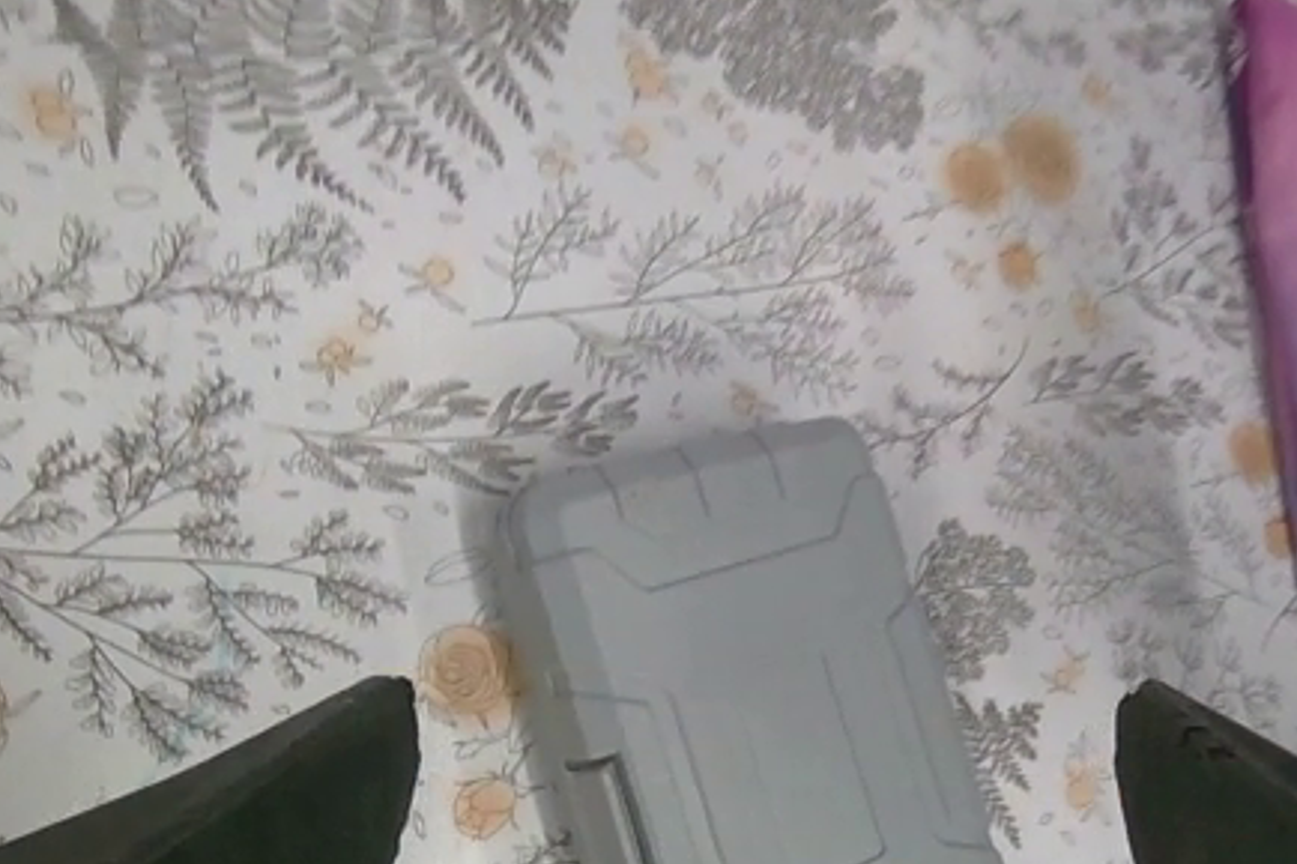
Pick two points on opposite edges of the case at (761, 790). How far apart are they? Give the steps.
Actual size: about 11.8 cm
Edge pixels: (578, 847), (958, 730)
Apparent size = sqrt((958 - 578)^2 + (847 - 730)^2) = 398 px
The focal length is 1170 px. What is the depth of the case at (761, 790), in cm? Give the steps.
Distance = focal length * actual size / apparent size = 1170 * 11.8 / 398 = 34.7 cm
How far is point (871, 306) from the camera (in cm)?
43.3
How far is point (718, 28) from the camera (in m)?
0.422
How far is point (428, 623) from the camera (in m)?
0.336
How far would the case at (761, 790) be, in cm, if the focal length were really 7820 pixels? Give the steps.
Distance = focal length * actual size / apparent size = 7820 * 11.8 / 398 = 231.8 cm
